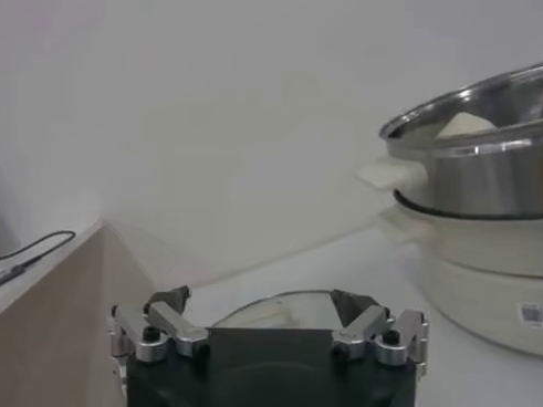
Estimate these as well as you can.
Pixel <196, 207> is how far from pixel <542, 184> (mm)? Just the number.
550
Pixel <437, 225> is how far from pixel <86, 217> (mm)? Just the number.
634
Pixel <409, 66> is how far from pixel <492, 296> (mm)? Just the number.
456
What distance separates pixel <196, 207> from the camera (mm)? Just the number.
704
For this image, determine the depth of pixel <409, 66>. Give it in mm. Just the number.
659
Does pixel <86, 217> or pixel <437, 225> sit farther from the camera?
pixel <86, 217>
